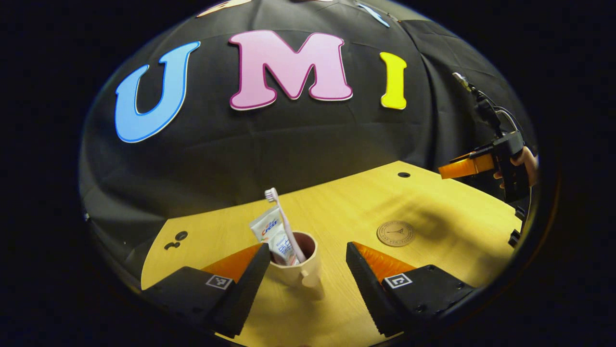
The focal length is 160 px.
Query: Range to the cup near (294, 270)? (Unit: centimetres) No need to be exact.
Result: Looks like 16cm.
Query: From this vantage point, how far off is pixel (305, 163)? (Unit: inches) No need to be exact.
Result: Somewhere near 18in.
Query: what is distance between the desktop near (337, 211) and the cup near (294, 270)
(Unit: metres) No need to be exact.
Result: About 0.26m.
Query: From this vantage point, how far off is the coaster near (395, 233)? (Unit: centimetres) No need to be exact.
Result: About 28cm.
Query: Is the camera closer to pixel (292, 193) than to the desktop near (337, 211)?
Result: No
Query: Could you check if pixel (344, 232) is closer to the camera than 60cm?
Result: Yes
